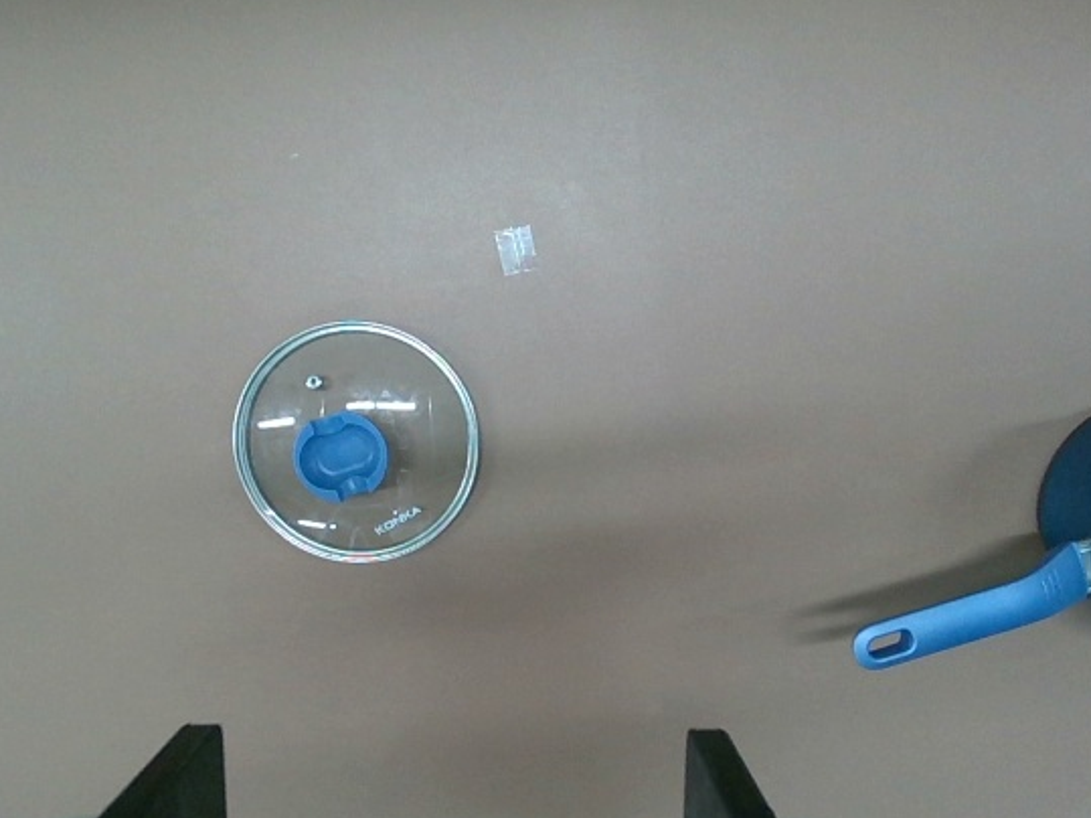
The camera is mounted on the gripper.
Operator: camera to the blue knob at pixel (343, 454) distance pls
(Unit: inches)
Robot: 20.5 inches
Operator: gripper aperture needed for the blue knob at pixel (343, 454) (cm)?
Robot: 6.5 centimeters
